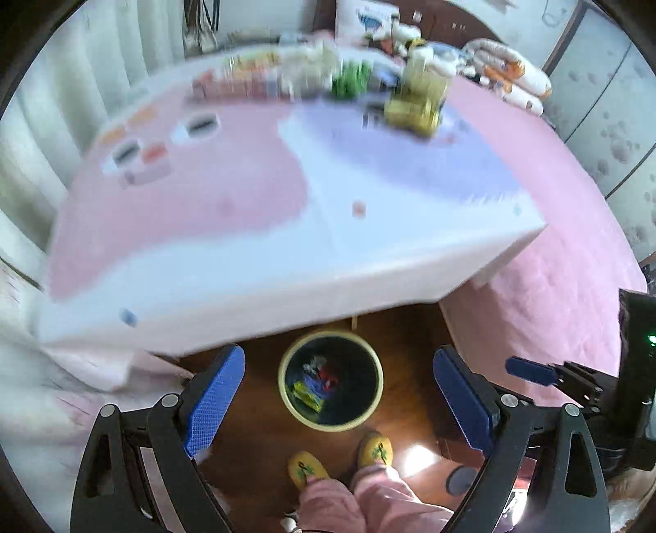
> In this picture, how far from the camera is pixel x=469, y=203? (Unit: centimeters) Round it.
26 centimeters
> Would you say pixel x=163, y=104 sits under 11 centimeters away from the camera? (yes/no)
no
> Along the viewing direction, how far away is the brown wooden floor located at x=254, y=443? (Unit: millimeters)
611 millimeters
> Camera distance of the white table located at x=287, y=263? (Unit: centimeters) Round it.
19 centimeters
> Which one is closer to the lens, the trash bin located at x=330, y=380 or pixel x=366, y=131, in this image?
pixel x=366, y=131
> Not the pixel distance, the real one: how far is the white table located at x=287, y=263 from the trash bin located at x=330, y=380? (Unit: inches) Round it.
24 inches
